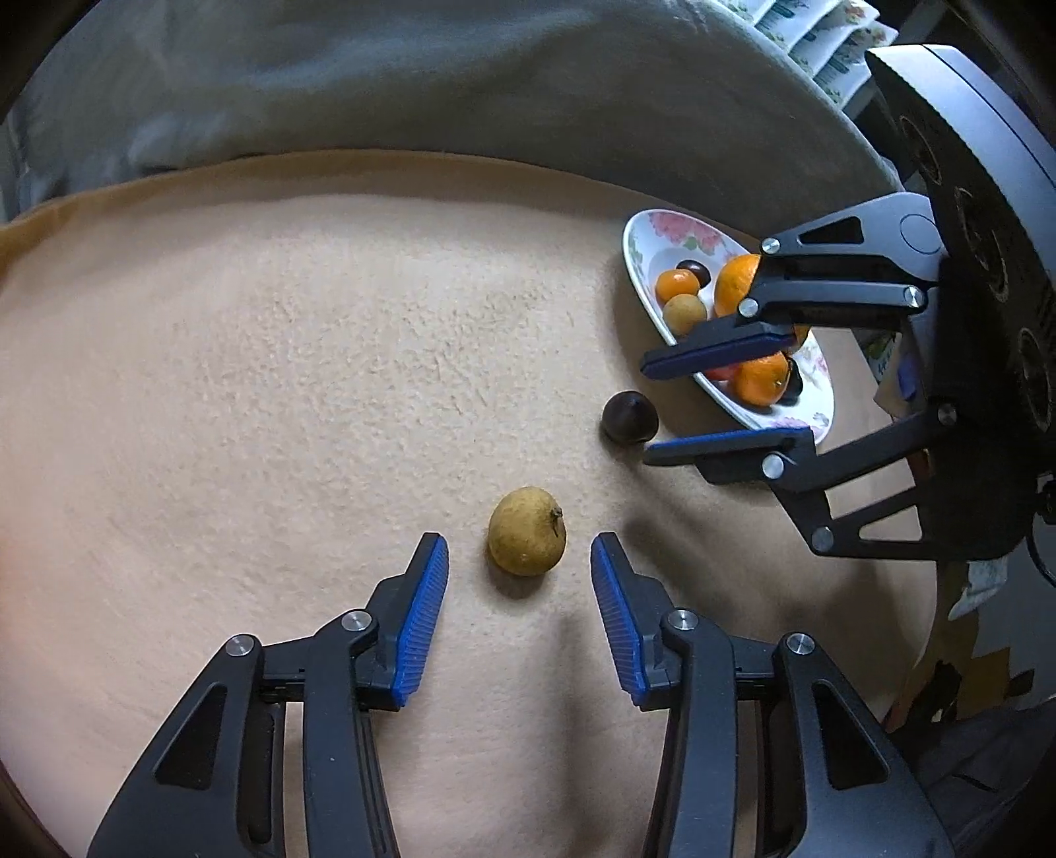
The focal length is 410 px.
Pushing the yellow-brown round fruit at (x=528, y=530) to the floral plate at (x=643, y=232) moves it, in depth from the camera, farther
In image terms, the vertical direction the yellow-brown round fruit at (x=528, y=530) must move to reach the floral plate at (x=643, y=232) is up.
